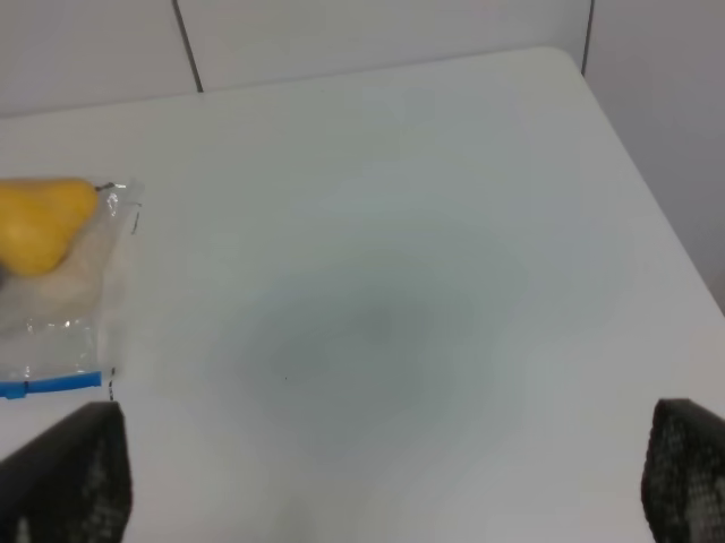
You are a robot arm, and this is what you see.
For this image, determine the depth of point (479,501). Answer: 38.9 cm
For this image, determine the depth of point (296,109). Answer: 67.2 cm
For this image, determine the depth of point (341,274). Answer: 51.8 cm
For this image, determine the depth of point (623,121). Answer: 74.7 cm
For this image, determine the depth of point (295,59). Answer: 68.8 cm
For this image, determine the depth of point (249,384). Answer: 46.1 cm
